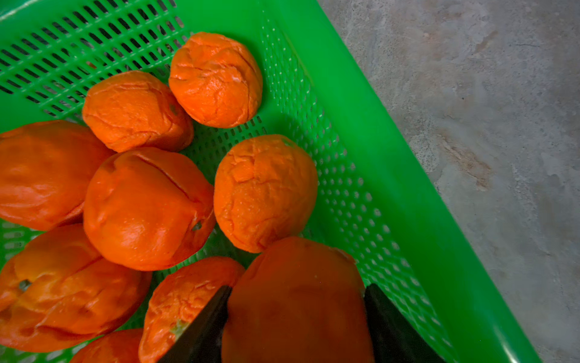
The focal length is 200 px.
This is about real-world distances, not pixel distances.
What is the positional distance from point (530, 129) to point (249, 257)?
24.9cm

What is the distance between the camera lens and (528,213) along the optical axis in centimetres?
15.6

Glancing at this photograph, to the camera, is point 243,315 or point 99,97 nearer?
point 243,315

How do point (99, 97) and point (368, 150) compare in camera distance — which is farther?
point (99, 97)

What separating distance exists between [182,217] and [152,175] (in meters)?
0.027

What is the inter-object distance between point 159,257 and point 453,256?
140mm

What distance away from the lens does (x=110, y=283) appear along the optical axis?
0.124m

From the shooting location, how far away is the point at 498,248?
154mm

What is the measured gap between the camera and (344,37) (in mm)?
201

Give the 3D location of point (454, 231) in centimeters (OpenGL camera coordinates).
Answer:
(5.6, -1.7, -7.2)

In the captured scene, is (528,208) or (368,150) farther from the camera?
(528,208)

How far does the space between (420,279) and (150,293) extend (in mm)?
188

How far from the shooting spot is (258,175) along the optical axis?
0.102 m

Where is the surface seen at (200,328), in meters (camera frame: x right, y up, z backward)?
(-0.032, -0.046, -0.068)

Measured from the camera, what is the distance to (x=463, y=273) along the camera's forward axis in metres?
0.071

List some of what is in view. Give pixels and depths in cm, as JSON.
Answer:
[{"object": "green basket", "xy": [391, 164], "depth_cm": 7.9}]

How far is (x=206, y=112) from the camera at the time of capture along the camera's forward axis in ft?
0.470

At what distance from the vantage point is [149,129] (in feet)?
0.451
